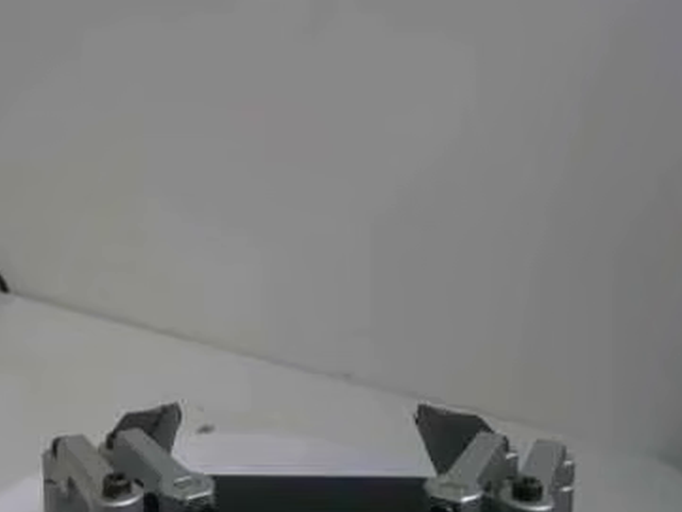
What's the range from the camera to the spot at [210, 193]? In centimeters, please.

54.4 centimetres

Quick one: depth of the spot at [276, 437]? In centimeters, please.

40.6 centimetres

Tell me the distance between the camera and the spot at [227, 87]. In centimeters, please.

53.0 centimetres

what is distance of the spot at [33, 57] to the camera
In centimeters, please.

55.9 centimetres

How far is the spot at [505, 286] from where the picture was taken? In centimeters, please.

51.4 centimetres

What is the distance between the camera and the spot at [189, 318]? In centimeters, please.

56.4 centimetres

